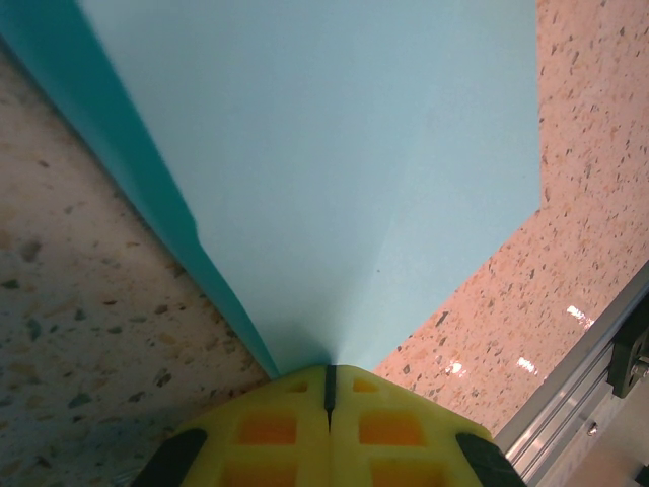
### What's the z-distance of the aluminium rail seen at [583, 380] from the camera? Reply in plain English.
It's roughly 23.3 cm from the lens.

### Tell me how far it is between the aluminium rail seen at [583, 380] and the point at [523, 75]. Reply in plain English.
I'd say 21.1 cm.

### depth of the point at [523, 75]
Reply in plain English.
The depth is 9.9 cm.

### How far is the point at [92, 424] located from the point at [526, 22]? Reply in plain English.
approx 12.2 cm

